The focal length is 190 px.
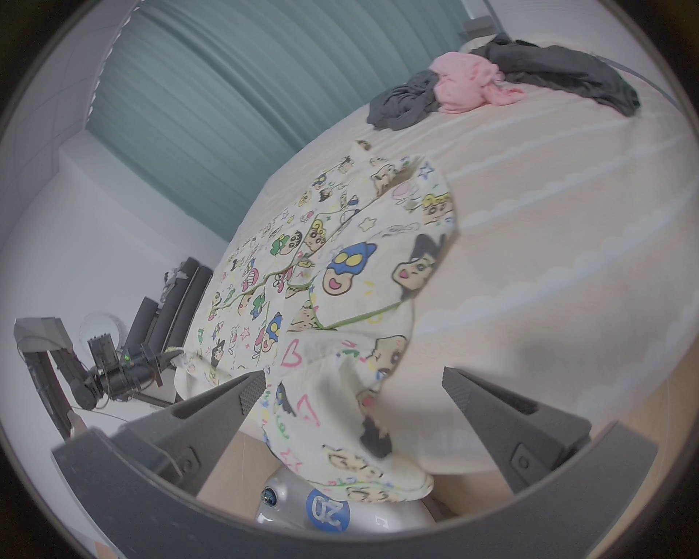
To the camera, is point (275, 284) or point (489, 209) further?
point (275, 284)

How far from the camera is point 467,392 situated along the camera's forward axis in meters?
0.066

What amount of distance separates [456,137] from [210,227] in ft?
8.820

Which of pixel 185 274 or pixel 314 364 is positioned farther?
pixel 185 274

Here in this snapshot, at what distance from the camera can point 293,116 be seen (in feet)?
3.807

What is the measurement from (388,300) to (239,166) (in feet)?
6.678

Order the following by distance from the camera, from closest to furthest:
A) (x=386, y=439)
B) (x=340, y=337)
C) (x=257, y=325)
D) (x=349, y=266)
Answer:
(x=386, y=439) < (x=340, y=337) < (x=349, y=266) < (x=257, y=325)

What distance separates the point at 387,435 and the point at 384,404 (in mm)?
21

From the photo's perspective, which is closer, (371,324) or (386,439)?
(386,439)

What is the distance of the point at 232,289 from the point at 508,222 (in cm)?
51.1

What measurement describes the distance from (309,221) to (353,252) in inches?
7.75

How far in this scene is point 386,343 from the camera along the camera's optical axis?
0.426 feet

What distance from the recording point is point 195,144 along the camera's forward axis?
1.200 metres

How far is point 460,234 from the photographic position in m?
0.144

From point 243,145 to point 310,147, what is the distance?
0.919m

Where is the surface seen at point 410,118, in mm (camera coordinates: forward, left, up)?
(306, -127, 336)

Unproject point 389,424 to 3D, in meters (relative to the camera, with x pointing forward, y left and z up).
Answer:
(0.105, -0.027, -0.094)

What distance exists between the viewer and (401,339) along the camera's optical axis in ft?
0.425

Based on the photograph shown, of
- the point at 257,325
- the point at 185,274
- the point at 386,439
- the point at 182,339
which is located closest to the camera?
the point at 386,439

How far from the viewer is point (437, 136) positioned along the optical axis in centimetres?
24.3

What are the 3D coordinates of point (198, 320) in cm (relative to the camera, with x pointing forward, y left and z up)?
(53.1, 51.1, -13.6)

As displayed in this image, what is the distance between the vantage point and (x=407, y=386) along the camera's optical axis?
11.1cm

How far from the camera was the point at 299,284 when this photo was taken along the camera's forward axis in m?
0.210
